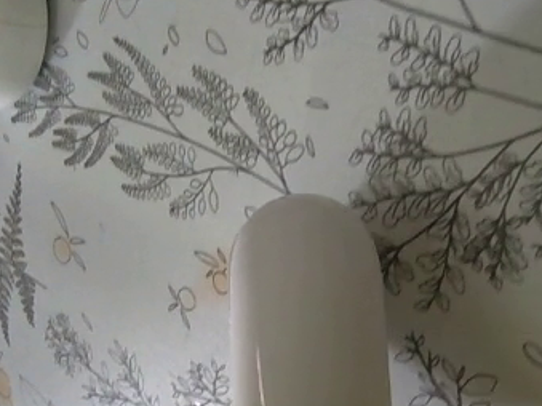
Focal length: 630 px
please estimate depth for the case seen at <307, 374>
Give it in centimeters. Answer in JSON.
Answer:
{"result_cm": 7.6}
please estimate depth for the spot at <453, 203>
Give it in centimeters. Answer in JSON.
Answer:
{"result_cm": 10.1}
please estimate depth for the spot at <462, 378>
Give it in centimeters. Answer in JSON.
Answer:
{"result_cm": 10.2}
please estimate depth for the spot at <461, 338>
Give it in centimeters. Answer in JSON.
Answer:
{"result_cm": 10.2}
